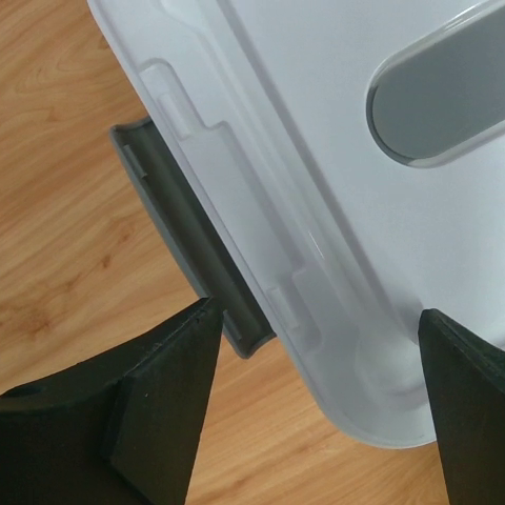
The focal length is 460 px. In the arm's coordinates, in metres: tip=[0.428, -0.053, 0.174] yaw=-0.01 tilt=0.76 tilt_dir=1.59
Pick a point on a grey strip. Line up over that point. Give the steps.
Grey strip: at (481, 74)
Where the gripper would land: (319, 310)
Gap right in the image ~ 0.049 m
Gap up in the image ~ 0.076 m
Image right, in the arm's axes = (cos(yaw), sin(yaw)) = (cos(-0.01), sin(-0.01)) = (1.000, -0.010)
Image up, in the arm's axes = (-sin(yaw), cos(yaw)) = (0.010, 1.000)
Move = gap right * image right + gap up * image up = 0.049 * (1.000, -0.010) + 0.076 * (0.010, 1.000) = (0.050, 0.076) m
Goal = tip + move = (0.428, -0.053) + (0.050, 0.076) = (0.478, 0.023) m
Length of the move = sqrt(0.050**2 + 0.076**2) = 0.091 m
Lined up before moving (within 0.02 m)? 0.091 >= 0.02, so no
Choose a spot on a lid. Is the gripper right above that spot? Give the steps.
Lid: at (475, 158)
Where the gripper would land: (319, 310)
Gap right in the image ~ 0.048 m
Gap up in the image ~ 0.051 m
Image right, in the arm's axes = (cos(yaw), sin(yaw)) = (cos(-0.01), sin(-0.01)) = (1.000, -0.010)
Image up, in the arm's axes = (-sin(yaw), cos(yaw)) = (0.010, 1.000)
Move = gap right * image right + gap up * image up = 0.048 * (1.000, -0.010) + 0.051 * (0.010, 1.000) = (0.049, 0.051) m
Goal = tip + move = (0.428, -0.053) + (0.049, 0.051) = (0.477, -0.002) m
Length of the move = sqrt(0.049**2 + 0.051**2) = 0.071 m
Lined up (within 0.02 m)? 0.071 >= 0.02, so no
